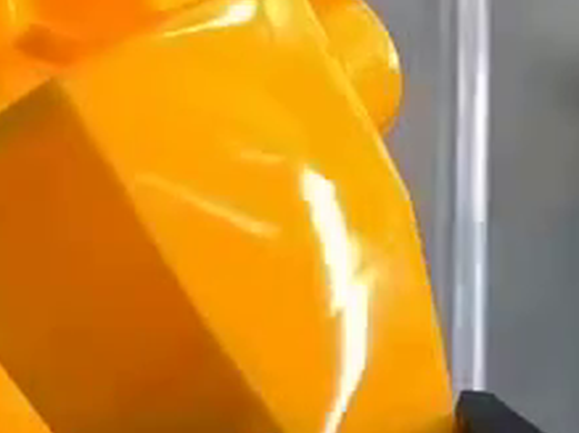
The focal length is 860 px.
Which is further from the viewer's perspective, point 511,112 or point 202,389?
point 511,112

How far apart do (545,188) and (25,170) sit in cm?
206.7

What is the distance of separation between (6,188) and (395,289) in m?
0.04

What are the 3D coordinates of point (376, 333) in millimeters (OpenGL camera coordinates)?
(9, -12, -90)

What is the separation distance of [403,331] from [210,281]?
0.02 m

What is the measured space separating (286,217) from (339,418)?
21 mm

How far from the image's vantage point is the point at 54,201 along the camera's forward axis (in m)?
0.08

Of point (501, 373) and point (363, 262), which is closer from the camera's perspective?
point (363, 262)

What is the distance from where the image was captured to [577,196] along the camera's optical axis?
2142mm

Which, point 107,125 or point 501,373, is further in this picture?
point 501,373

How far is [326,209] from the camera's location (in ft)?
0.30

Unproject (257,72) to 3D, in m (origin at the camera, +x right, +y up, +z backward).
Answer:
(-0.003, 0.015, -0.091)

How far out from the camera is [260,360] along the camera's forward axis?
83mm

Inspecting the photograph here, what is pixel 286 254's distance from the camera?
87 mm

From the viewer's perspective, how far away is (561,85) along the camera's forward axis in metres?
2.15

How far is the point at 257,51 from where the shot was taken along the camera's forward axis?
92mm

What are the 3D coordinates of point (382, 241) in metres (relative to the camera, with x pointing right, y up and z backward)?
(0.010, -0.003, -0.093)

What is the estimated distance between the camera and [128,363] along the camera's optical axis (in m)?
0.09

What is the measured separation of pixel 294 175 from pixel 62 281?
1.01 inches

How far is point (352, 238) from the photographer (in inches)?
3.59

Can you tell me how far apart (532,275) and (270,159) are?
6.435 ft
